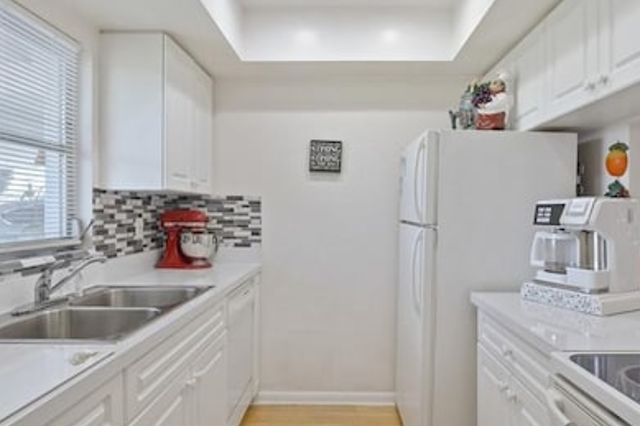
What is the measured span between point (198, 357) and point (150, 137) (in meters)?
1.18

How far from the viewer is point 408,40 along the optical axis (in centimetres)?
279

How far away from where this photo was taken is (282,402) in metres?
3.14

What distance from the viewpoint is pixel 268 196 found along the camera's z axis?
10.6 feet

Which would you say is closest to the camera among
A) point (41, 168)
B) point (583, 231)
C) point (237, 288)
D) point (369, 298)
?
point (583, 231)

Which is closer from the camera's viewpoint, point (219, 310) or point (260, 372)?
point (219, 310)

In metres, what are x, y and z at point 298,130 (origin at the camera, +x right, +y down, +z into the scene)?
(-0.14, -0.58, 3.19)

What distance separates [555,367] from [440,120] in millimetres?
2176

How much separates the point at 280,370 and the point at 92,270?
4.91 ft

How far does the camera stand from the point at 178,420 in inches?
63.5

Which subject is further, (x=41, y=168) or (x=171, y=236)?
(x=171, y=236)

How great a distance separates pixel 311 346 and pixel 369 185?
121 centimetres

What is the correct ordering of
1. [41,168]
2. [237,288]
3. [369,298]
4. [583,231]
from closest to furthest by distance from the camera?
[583,231], [41,168], [237,288], [369,298]

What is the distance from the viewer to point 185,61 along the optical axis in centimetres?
264

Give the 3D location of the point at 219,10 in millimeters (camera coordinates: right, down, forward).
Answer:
(-507, -1033, 2326)

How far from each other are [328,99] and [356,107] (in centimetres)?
21

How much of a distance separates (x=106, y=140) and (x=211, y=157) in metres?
0.87

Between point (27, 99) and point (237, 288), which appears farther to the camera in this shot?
point (237, 288)

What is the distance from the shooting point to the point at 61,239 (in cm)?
214

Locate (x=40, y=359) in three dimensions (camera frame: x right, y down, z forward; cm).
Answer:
(-67, 35, 112)

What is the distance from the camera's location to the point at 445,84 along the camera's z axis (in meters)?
3.12

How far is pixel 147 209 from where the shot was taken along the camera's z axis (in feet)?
9.71

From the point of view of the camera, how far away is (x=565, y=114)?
1874 mm
